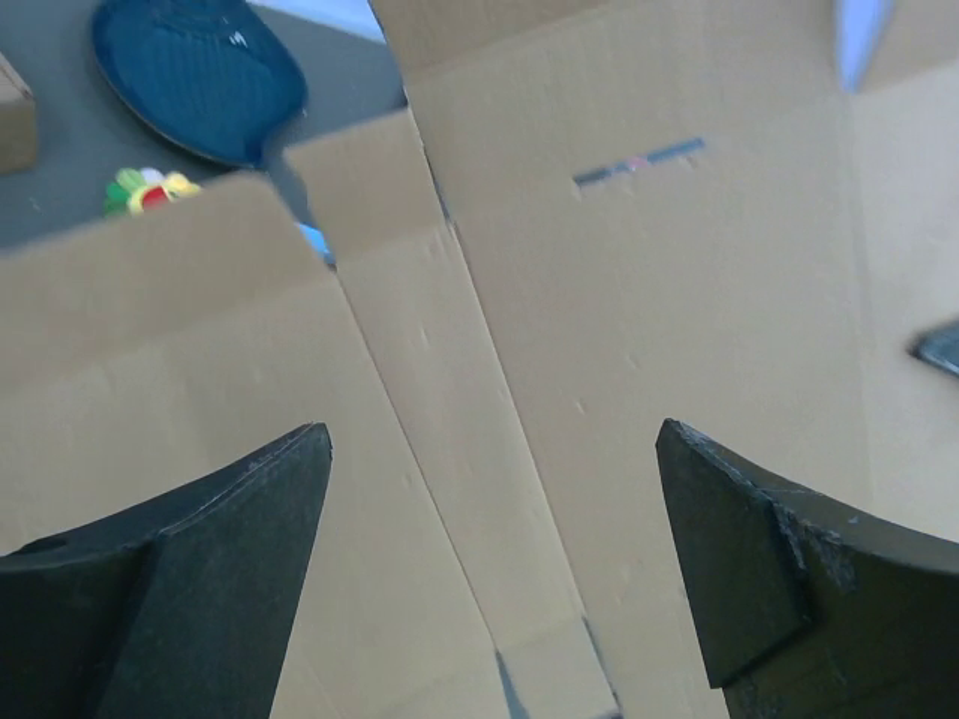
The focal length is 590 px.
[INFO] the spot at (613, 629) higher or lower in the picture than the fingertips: Lower
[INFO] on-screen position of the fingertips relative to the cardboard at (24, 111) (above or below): Below
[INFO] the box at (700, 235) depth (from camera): 0.275 metres
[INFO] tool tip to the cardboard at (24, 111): 0.377 metres
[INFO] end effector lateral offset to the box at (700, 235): Right: 0.098 metres
